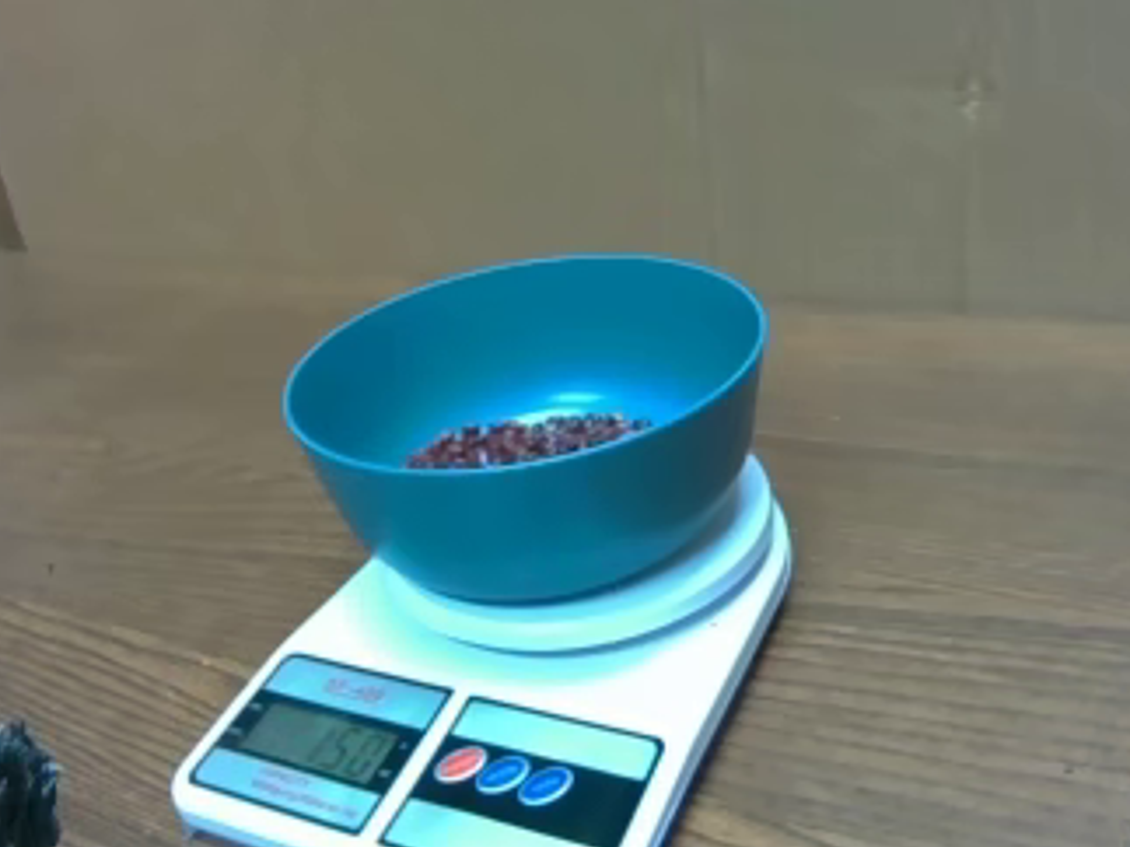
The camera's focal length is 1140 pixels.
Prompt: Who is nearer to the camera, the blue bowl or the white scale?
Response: the white scale

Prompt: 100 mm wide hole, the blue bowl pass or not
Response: no

